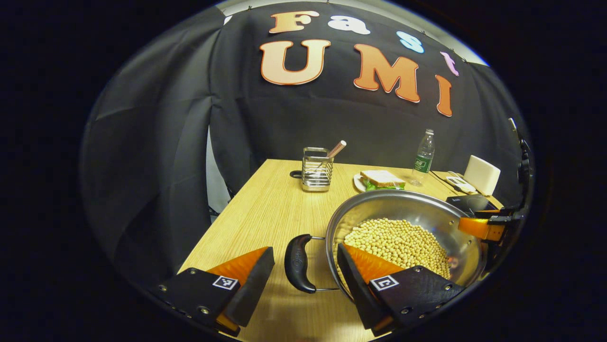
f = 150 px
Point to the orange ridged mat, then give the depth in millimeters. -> No orange ridged mat in view, so I can't say.
Would you say the spot at column 257, row 115 is behind the spot at column 241, row 184, depth-wise, from the camera's view? Reply YES or NO. -> NO
How far away does the steel pot seen at column 403, row 199 sit from the point where this was shot? Answer in a sentence. -> The steel pot seen at column 403, row 199 lies at roughly 244 millimeters from the camera.
Which is nearer in depth, the spot at column 277, row 117 or the spot at column 360, row 189? Answer in a sentence. -> Measured from the camera, the closer of the spot at column 277, row 117 and the spot at column 360, row 189 is the spot at column 360, row 189.
Need to know the nearer one: the wooden table seen at column 270, row 213 or the spot at column 225, row 133. Answer in a sentence. -> Out of the wooden table seen at column 270, row 213 and the spot at column 225, row 133, closest to the camera is the wooden table seen at column 270, row 213.
